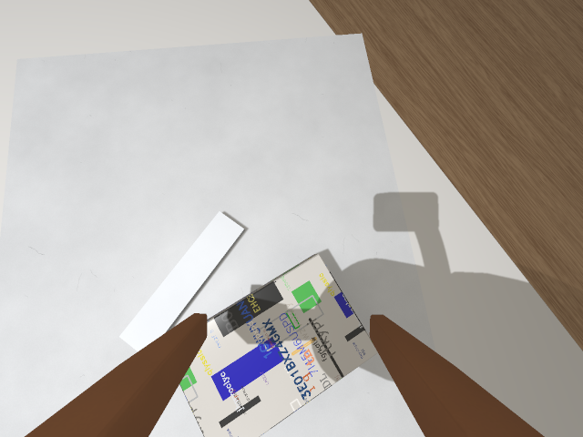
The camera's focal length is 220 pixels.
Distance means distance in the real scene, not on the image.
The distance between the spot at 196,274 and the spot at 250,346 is 71 millimeters.
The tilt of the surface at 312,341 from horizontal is 0°.
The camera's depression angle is 79°.
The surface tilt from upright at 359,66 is 90°.
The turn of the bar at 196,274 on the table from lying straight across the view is 55°.
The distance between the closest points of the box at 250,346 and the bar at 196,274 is 10 millimeters.
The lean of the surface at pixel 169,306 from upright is 90°.
